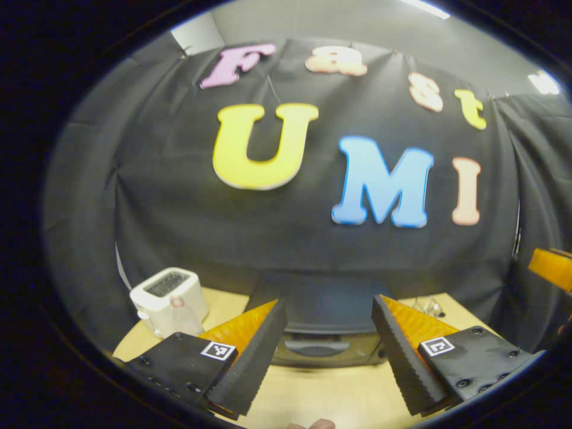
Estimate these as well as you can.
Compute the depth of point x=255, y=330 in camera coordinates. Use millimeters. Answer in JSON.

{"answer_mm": 97}

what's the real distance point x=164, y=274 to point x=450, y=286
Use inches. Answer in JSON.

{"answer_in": 41.1}

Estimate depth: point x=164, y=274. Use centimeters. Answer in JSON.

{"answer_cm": 44.3}

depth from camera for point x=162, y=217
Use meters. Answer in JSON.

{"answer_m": 0.613}

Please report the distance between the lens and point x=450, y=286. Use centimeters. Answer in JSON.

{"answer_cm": 51.9}

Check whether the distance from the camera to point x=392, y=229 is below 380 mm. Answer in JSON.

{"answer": false}

